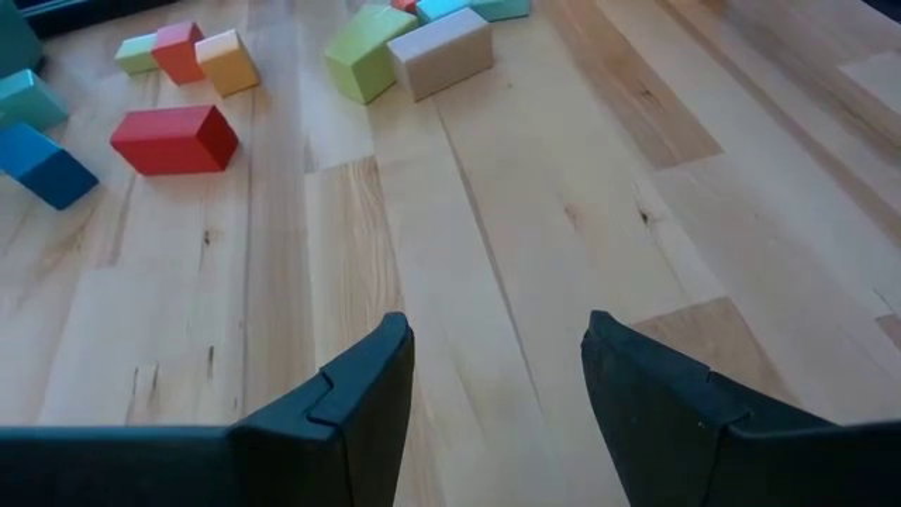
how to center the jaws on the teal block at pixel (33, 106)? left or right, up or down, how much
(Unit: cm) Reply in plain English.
To aim the arm at the teal block at pixel (33, 106), jog it 32.1 cm left and 4.7 cm up.
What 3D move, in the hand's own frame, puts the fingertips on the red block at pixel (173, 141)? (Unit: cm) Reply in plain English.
In gripper coordinates, the offset from the fingertips to the red block at pixel (173, 141) is 17.7 cm left, 2.9 cm up and 17.8 cm forward.
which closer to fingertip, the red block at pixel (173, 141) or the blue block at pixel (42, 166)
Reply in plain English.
Relative to the fingertips, the closer of the red block at pixel (173, 141) and the blue block at pixel (42, 166) is the red block.
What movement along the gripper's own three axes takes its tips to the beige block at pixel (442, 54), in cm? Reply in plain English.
Your fingertips get to the beige block at pixel (442, 54) if you move the hand 1.8 cm left, 7.8 cm up and 20.8 cm forward.
